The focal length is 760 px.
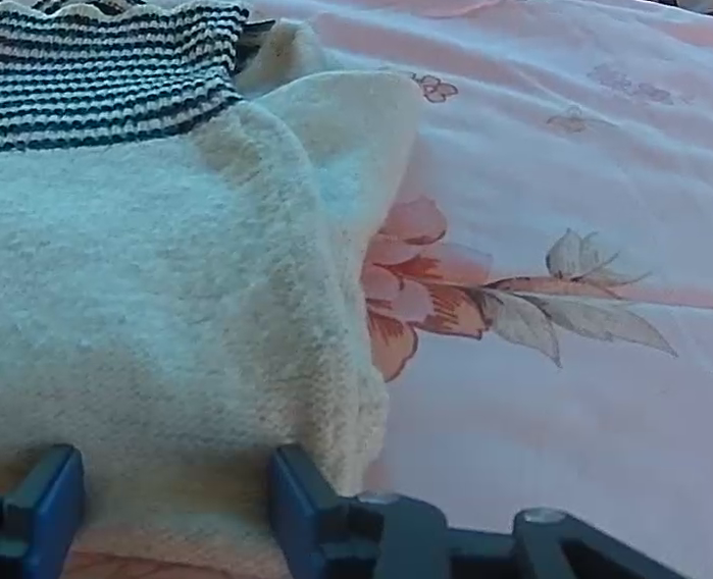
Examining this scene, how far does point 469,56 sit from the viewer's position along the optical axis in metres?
0.328

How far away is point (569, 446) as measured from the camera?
176 millimetres

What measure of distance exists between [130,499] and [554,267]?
0.475 ft

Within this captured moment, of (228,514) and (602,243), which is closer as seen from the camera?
(228,514)

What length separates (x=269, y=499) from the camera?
137 millimetres

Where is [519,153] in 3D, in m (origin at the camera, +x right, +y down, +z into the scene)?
(0.062, -0.050, 0.275)

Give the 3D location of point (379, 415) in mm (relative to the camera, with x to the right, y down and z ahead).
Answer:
(6, 28, 168)

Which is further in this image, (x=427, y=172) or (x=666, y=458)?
(x=427, y=172)

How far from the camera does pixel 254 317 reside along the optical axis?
0.557 feet

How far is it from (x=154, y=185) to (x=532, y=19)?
0.252 meters

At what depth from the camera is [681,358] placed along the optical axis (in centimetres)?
20.4

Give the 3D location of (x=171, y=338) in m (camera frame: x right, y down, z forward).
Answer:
(-0.039, 0.011, 0.159)

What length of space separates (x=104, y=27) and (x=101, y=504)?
0.229 metres

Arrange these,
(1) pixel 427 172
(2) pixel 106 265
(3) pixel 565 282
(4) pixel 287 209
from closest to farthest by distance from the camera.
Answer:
(2) pixel 106 265 < (4) pixel 287 209 < (3) pixel 565 282 < (1) pixel 427 172

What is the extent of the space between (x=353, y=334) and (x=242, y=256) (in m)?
0.035

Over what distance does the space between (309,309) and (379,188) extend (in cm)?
7.0

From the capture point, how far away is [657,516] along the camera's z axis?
16.3 cm

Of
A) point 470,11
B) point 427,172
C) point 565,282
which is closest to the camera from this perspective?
point 565,282

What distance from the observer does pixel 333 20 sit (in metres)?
0.344

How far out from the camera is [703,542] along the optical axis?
158 millimetres

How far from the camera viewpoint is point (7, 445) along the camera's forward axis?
0.444 ft

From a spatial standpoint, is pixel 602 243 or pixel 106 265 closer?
pixel 106 265

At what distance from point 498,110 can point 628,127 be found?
0.189 ft
